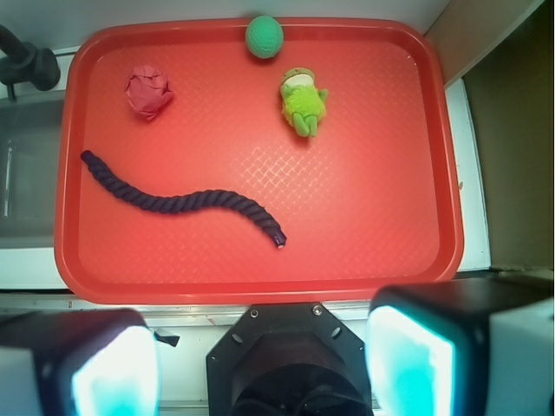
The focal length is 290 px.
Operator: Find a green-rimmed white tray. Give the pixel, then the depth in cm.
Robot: Not in this picture
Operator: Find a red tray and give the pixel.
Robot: [434, 130]
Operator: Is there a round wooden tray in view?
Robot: No
